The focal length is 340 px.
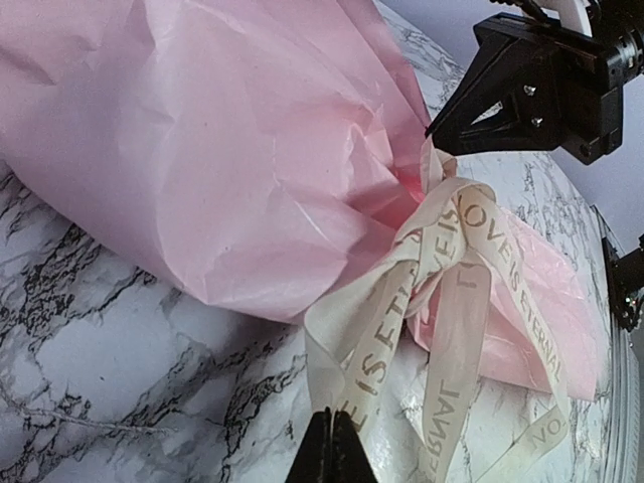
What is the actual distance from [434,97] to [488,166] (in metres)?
0.106

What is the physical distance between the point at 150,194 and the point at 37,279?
86mm

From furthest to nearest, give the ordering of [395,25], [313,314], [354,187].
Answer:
1. [395,25]
2. [354,187]
3. [313,314]

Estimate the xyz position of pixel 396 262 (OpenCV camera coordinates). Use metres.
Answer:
(0.024, 0.005, 0.120)

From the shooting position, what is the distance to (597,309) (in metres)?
0.326

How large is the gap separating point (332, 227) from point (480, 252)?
6.4 centimetres

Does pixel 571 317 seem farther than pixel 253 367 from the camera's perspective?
Yes

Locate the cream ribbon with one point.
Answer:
(449, 272)

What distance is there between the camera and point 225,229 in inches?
3.85

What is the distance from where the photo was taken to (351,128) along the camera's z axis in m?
0.135

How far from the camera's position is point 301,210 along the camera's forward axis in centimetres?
12.1

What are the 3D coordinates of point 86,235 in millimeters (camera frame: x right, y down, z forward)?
(-104, -5, 121)

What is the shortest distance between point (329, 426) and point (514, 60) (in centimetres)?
18.0

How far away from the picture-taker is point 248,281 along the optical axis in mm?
102

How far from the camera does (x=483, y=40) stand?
17.1 centimetres

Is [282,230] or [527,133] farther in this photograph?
[527,133]

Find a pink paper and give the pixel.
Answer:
[220,151]

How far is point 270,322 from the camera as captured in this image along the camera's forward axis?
0.144 m

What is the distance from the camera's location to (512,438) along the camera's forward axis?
17.2 cm
